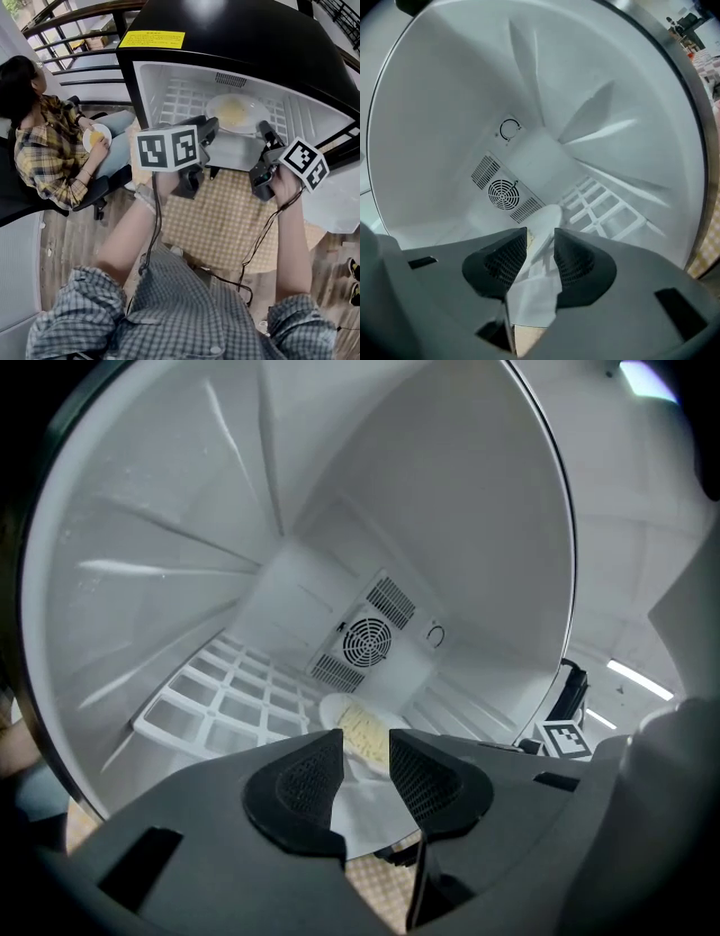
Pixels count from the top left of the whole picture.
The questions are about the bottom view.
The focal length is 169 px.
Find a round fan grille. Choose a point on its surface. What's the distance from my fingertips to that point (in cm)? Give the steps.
Where the fingertips would meet: at (374, 725), depth ≈ 11.0 cm
Round fan grille: at (368, 638), depth ≈ 25.3 cm
Forward = object depth − fingertip depth = 25.3 − 11.0 = 14.3 cm
Right of the fingertips ≈ 0.0 cm
Down from the fingertips ≈ -6.6 cm
Distance = √(forward² + right² + down²) = √(14.3² + 0.0² + (-6.6)²) = 15.7 cm
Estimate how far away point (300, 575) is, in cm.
19.6
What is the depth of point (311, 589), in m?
0.208
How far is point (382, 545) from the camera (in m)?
0.219
